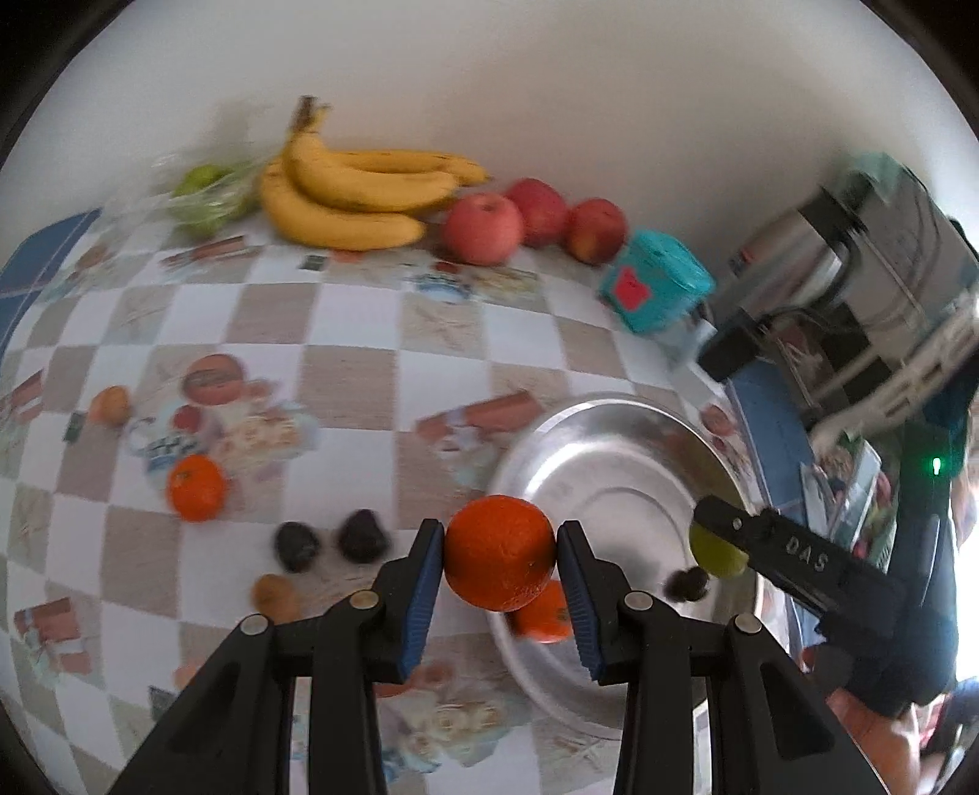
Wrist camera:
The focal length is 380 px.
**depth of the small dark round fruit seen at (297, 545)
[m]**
Somewhere near 0.165m.

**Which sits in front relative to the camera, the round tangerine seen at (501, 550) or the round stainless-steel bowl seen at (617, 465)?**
Pretty sure it's the round tangerine.

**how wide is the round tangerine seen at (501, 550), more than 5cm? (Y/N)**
N

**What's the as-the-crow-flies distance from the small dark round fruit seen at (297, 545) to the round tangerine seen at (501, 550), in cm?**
approx 11.9cm

